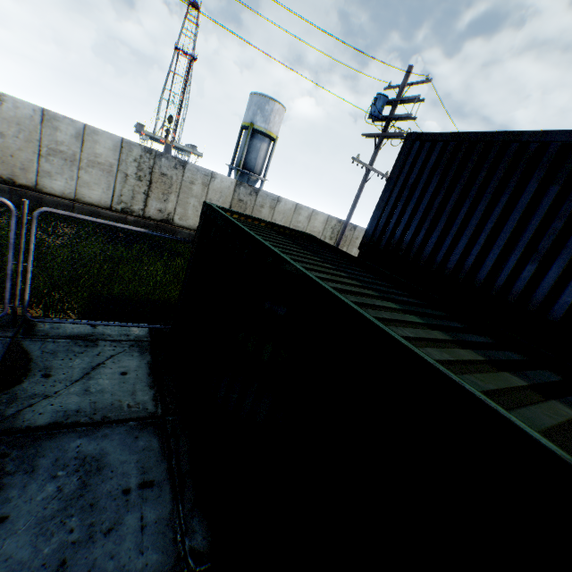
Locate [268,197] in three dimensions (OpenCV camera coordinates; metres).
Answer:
(-0.92, -4.65, 15.12)

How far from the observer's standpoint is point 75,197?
11383 millimetres

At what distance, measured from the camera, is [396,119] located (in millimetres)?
11383

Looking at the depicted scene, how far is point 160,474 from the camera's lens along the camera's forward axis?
138 inches

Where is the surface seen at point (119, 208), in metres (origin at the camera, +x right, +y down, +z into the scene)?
(-7.12, -3.30, 12.21)

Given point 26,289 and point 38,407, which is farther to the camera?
point 26,289

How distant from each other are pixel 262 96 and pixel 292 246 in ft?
102

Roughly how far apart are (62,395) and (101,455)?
1.19 metres

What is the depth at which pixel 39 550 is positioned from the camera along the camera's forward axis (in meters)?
2.54

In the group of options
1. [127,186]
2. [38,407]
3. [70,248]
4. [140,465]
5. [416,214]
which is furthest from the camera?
[127,186]

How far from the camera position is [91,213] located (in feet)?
38.7

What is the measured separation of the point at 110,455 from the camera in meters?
3.50

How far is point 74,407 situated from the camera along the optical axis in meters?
3.93

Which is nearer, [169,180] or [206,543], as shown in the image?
[206,543]

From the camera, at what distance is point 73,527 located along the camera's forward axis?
2.76 m

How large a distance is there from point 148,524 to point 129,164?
1255 cm

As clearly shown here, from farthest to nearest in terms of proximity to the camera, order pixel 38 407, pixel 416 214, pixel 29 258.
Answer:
pixel 416 214 > pixel 29 258 > pixel 38 407

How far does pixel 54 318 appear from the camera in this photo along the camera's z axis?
5480mm

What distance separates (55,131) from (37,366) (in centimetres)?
1016

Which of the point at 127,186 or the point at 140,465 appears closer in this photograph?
the point at 140,465

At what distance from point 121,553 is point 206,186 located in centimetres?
1314

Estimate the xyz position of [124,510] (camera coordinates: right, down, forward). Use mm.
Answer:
(-1707, 2378, 3025)

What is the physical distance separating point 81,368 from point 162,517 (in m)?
2.71
